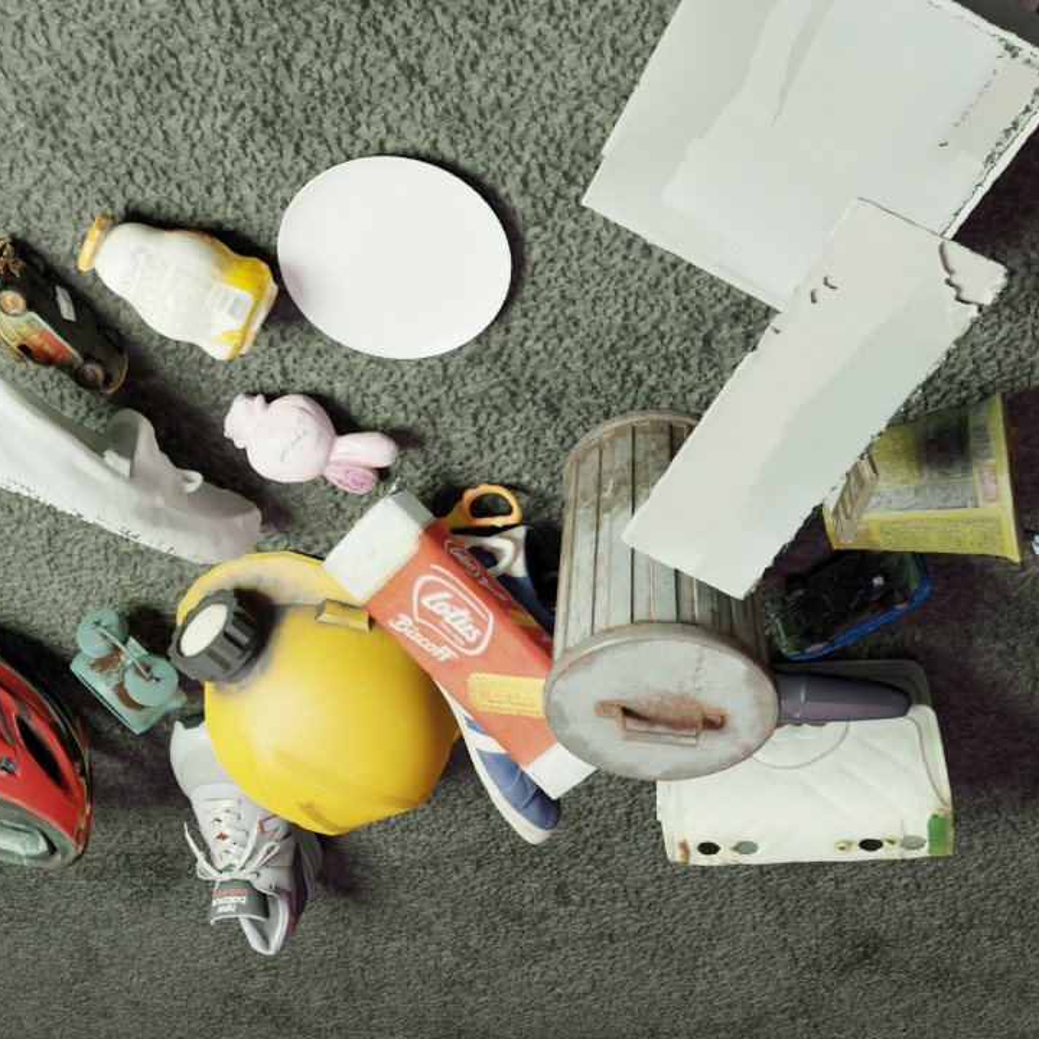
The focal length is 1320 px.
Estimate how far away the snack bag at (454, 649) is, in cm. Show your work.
Edges: (356, 522), (594, 770)
True size: about 22.3 cm
Size in the image = sqrt((594 - 356)^2 + (770 - 522)^2) = 344 px
Distance = focal length * true size / size in the image = 1320 * 22.3 / 344 = 85.6 cm
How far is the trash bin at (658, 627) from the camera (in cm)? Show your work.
Edges: (662, 412), (660, 780)
True size: about 22.1 cm
Size in the image = sqrt((662 - 660)^2 + (780 - 412)^2) = 368 px
Distance = focal length * true size / size in the image = 1320 * 22.1 / 368 = 79.3 cm
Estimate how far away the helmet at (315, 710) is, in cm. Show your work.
Edges: (194, 580), (411, 810)
True size: about 23.6 cm
Size in the image = sqrt((411 - 194)^2 + (810 - 580)^2) = 316 px
Distance = focal length * true size / size in the image = 1320 * 23.6 / 316 = 98.6 cm
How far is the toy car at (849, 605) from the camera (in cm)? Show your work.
Edges: (771, 636), (923, 557)
True size: about 11.6 cm
Size in the image = sqrt((923 - 771)^2 + (636 - 557)^2) = 171 px
Distance = focal length * true size / size in the image = 1320 * 11.6 / 171 = 89.5 cm
